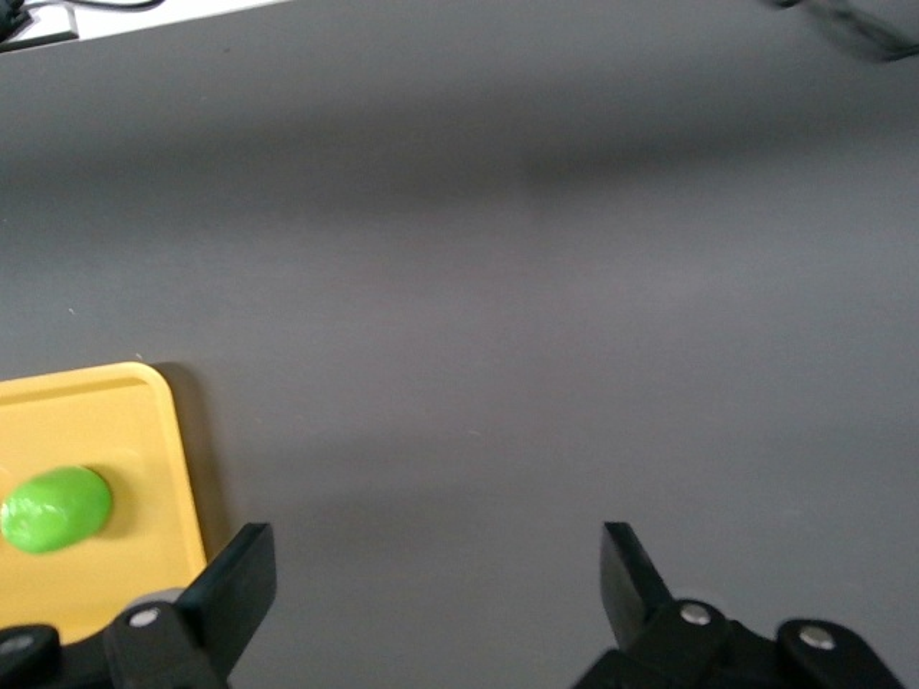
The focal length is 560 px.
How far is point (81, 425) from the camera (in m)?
0.544
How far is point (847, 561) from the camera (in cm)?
49.4
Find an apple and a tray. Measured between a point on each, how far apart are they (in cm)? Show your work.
Apple: pixel (55, 508), depth: about 48.9 cm
Tray: pixel (145, 431), depth: about 53.8 cm
Difference across the image: about 8.1 cm
Depth difference = 53.8 - 48.9 = 4.9 cm
Straight-line distance = sqrt(difference across the image^2 + depth difference^2) = sqrt(8.1^2 + 4.9^2) = 9.5 cm
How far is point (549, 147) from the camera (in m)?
0.483
